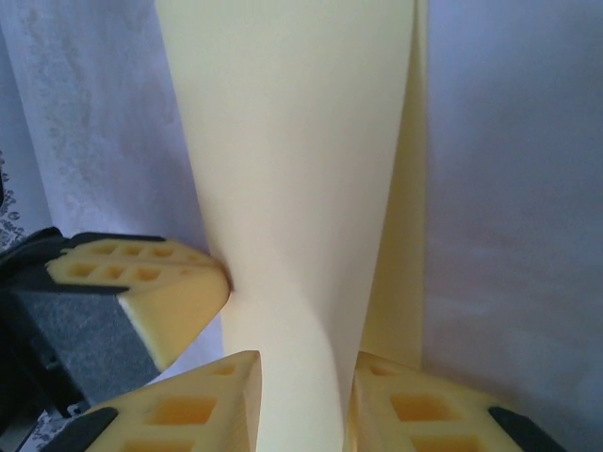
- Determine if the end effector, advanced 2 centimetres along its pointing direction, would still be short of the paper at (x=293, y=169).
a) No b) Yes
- b
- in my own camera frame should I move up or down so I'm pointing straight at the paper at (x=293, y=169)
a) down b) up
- b
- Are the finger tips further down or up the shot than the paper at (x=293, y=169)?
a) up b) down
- b
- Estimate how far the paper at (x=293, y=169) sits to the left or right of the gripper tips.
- 0.3 centimetres to the left.
